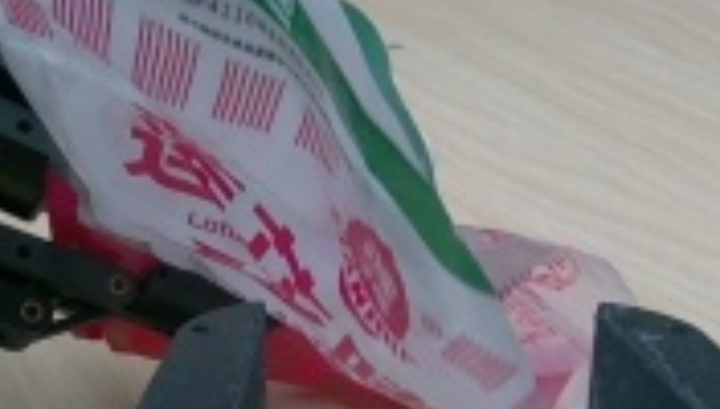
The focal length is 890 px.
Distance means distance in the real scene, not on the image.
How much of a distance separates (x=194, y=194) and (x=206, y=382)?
9.2 cm

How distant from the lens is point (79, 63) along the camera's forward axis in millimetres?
155

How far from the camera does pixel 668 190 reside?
379 millimetres

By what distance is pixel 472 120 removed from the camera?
43.4 centimetres

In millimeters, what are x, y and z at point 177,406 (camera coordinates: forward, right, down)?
(77, -16, 18)

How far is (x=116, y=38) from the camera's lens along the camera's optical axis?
151mm

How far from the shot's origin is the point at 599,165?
1.302 ft

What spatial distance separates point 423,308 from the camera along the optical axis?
169mm

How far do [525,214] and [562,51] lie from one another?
0.477 ft

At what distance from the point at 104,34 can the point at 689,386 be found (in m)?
0.111

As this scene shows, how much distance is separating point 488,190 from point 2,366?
0.209m

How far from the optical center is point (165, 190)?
0.172 metres

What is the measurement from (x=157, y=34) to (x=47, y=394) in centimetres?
19.8

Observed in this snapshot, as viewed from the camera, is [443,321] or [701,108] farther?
[701,108]

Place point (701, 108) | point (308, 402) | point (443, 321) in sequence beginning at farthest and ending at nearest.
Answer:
point (701, 108)
point (308, 402)
point (443, 321)

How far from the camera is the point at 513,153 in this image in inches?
16.05

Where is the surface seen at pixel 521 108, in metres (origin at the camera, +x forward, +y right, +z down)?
(0.440, 0.078, -0.045)

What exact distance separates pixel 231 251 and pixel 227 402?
0.102 m

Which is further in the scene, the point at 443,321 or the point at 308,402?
the point at 308,402

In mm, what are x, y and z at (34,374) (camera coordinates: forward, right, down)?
(314, -117, 61)

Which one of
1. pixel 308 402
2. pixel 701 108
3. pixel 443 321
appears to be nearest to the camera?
pixel 443 321

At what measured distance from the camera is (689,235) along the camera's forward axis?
1.157ft
